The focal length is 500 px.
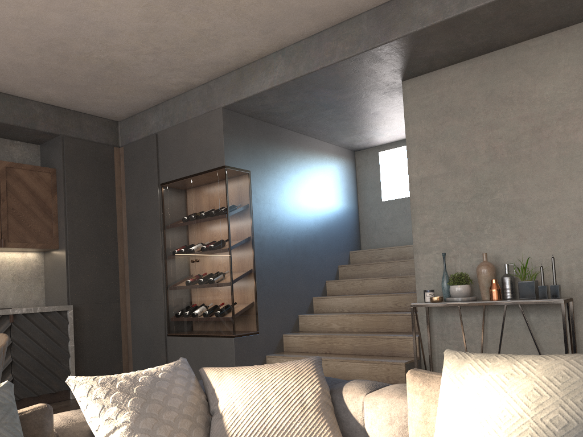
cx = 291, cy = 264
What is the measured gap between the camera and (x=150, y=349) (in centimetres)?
545

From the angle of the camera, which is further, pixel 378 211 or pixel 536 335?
pixel 378 211

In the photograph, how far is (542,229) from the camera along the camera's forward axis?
3.72 meters

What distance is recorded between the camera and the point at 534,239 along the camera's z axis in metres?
3.75

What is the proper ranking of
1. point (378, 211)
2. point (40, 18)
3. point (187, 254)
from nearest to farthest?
point (40, 18)
point (187, 254)
point (378, 211)

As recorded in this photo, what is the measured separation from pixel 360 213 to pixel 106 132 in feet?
10.7

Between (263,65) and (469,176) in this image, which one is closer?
(469,176)

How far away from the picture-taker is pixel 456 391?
4.86ft

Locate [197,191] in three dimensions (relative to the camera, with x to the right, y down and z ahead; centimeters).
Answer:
(-94, -73, 502)

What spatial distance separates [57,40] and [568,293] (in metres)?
4.33

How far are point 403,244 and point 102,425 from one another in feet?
16.6

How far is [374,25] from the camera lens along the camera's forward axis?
3.76 m

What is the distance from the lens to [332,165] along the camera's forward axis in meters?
6.22

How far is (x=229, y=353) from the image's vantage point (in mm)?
4716

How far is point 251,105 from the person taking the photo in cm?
479

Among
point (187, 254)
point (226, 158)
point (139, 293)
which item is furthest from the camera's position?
point (139, 293)

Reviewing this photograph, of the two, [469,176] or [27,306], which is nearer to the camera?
[469,176]

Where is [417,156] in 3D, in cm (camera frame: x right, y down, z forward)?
(109, -93, 433)

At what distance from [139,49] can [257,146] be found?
4.72ft

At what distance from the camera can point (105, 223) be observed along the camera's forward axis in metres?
5.62

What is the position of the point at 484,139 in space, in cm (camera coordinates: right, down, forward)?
(153, -99, 398)

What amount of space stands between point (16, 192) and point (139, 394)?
418cm

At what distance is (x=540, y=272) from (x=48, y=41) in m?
4.19
